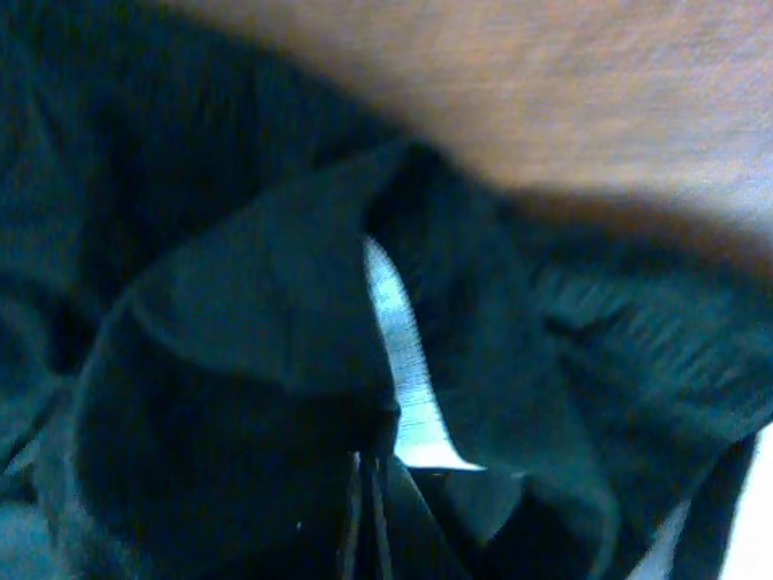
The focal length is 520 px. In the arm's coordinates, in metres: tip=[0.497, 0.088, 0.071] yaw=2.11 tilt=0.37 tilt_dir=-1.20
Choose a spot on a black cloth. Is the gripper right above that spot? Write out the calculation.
Black cloth: at (129, 190)
Where the gripper would land: (447, 332)
Gap right in the image ≈ -0.109 m
Gap up in the image ≈ 0.034 m
Image right, in the arm's axes = (cos(yaw), sin(yaw)) = (cos(2.11), sin(2.11)) = (-0.513, 0.858)
Image up, in the arm's axes = (-sin(yaw), cos(yaw)) = (-0.858, -0.513)
Move = gap right * image right + gap up * image up = -0.109 * (-0.513, 0.858) + 0.034 * (-0.858, -0.513) = (0.027, -0.111) m
Goal = tip + move = (0.497, 0.088) + (0.027, -0.111) = (0.524, -0.023) m
Distance to move = sqrt(0.027^2 + (-0.111)^2) = 0.114 m
Lined up (within 0.02 m)? 0.114 >= 0.02, so no
